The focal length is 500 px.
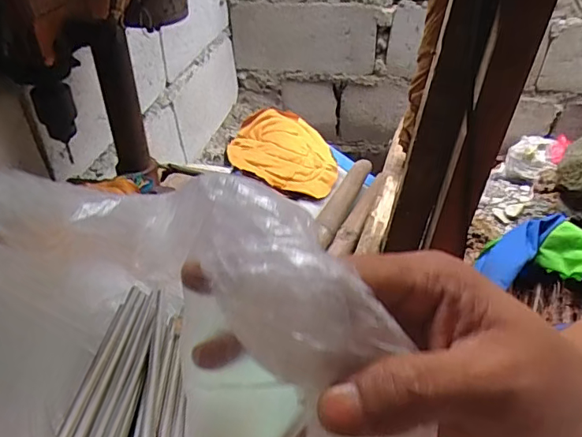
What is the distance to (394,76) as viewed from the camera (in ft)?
4.749

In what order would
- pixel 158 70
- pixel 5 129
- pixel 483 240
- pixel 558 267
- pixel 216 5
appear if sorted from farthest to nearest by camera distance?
pixel 216 5 → pixel 483 240 → pixel 158 70 → pixel 558 267 → pixel 5 129

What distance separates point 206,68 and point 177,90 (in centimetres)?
18.7

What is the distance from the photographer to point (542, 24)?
418mm

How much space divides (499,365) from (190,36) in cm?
120.0

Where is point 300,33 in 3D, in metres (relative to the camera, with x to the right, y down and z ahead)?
(0.026, -0.535, 1.454)

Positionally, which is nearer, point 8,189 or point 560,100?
point 8,189

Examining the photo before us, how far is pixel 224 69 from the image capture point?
1476mm

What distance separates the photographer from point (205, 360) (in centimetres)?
20.3

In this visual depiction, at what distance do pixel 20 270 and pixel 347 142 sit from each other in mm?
1373

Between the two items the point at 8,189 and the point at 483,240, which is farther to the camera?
the point at 483,240

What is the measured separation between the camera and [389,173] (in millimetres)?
785

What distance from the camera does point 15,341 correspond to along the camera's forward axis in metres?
0.245

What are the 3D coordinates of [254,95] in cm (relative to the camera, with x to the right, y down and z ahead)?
(-11.3, -37.7, 154.3)

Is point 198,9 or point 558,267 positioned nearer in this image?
point 558,267

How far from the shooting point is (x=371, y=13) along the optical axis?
1.407m

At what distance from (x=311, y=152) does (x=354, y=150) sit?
0.798 metres

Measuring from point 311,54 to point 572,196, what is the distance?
0.791 meters

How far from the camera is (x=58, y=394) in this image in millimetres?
247

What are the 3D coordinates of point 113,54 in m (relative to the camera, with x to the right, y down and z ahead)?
(-0.218, -0.201, 0.618)

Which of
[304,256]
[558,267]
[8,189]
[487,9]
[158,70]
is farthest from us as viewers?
[158,70]

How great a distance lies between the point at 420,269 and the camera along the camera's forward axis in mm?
178
